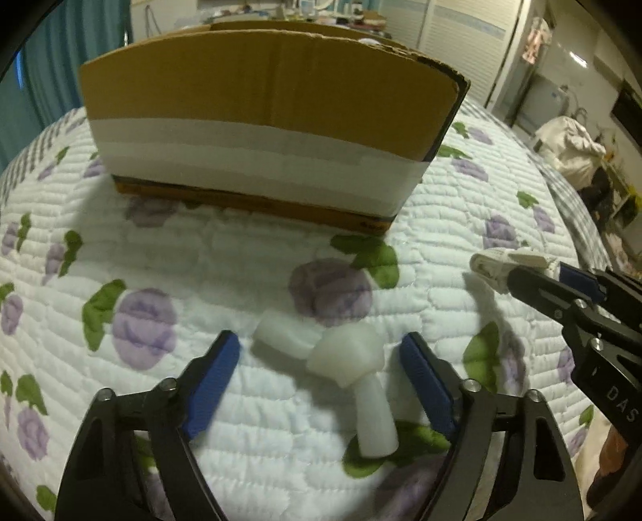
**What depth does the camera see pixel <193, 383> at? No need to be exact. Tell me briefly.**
Pixel <193, 383> lies at roughly 7 cm from the camera.

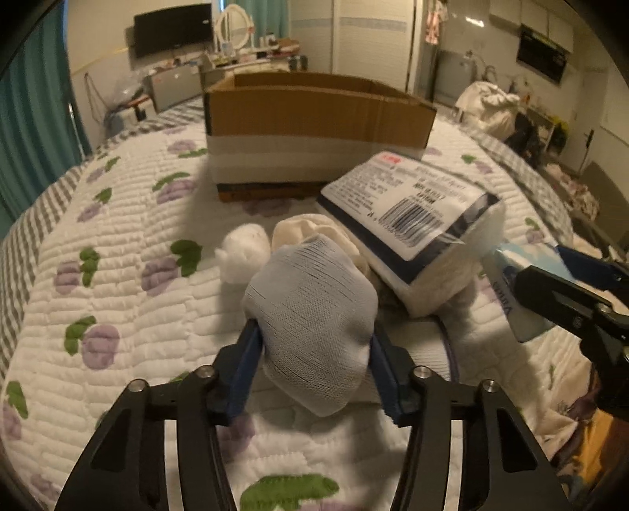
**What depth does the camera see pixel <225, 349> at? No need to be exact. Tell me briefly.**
Pixel <225, 349> lies at roughly 9 cm from the camera.

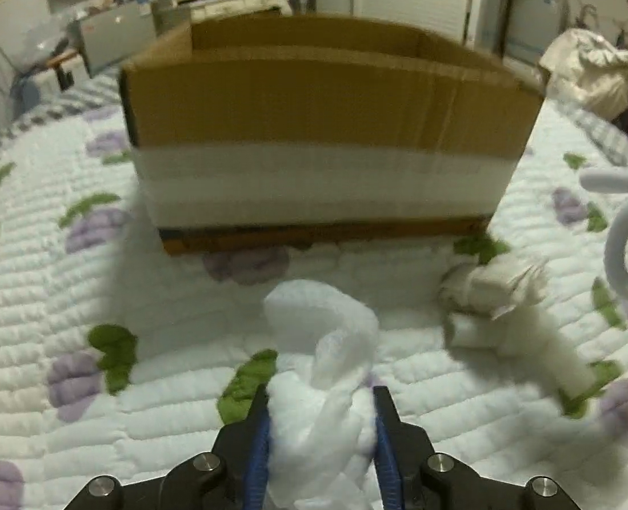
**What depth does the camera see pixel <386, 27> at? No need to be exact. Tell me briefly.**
Pixel <386, 27> lies at roughly 27 cm from the camera.

